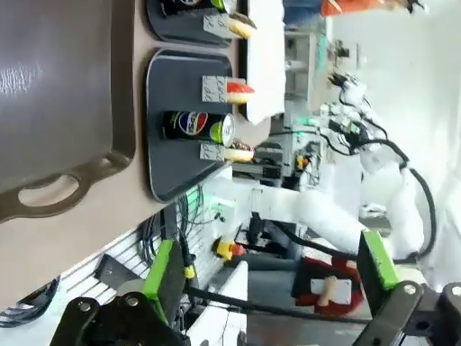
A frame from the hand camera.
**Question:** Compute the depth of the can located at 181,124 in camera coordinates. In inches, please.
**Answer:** It's roughly 20 inches from the lens.

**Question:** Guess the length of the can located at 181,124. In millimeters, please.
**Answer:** That's around 119 millimeters.

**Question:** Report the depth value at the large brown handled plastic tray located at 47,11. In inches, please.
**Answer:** 11 inches, roughly.

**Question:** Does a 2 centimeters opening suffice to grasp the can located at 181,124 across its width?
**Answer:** nope

